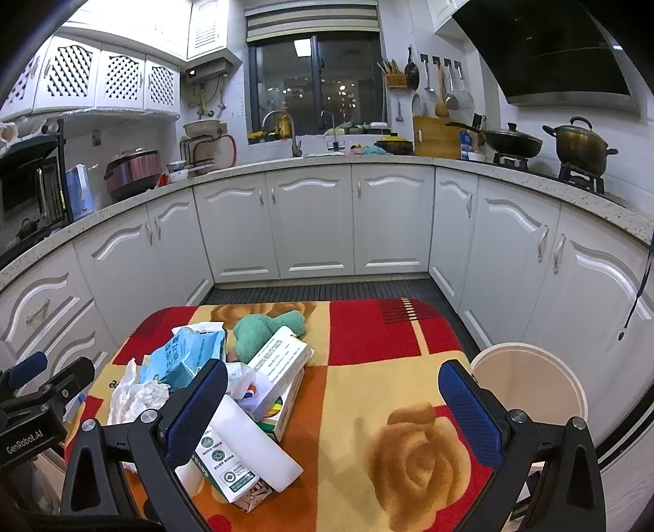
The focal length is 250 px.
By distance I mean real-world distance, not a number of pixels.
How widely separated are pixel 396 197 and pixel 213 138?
56.73 inches

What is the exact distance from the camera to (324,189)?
1268 millimetres

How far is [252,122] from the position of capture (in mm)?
1565

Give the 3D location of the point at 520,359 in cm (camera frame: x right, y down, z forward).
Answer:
(38.6, 13.8, 38.8)

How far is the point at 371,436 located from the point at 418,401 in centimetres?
6.9

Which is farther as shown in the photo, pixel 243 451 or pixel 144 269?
pixel 144 269

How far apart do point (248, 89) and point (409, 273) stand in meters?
1.83

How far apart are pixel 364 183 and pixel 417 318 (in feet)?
3.47

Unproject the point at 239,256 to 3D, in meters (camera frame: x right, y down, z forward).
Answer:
(-0.546, -0.210, 1.466)

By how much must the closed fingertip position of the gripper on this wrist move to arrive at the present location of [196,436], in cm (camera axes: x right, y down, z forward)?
(-4.9, 1.7, -5.8)

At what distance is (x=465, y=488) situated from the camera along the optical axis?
0.15 m

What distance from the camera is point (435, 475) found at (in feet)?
0.57

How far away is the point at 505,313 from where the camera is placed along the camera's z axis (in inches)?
28.30

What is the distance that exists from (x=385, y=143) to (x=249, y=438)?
5.533 feet

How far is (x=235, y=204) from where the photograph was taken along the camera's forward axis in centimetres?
129.7

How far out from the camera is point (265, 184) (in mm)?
1248

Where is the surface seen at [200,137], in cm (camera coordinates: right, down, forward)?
(-94.3, -112.1, 141.6)

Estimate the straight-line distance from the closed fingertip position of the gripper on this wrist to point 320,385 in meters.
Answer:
0.18

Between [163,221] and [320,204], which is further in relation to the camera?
[320,204]

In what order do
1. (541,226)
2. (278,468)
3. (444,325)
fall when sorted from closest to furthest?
(278,468), (444,325), (541,226)

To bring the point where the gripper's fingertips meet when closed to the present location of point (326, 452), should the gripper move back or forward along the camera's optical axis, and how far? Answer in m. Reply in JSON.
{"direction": "forward", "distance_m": 0.082}

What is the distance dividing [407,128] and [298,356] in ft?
6.06

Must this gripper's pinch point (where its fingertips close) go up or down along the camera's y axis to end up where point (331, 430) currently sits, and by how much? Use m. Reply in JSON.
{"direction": "down", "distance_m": 0.108}

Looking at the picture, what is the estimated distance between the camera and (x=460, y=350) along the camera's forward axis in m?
0.32

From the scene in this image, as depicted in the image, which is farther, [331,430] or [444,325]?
[444,325]

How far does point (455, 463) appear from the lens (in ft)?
0.59

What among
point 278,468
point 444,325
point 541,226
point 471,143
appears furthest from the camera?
point 471,143
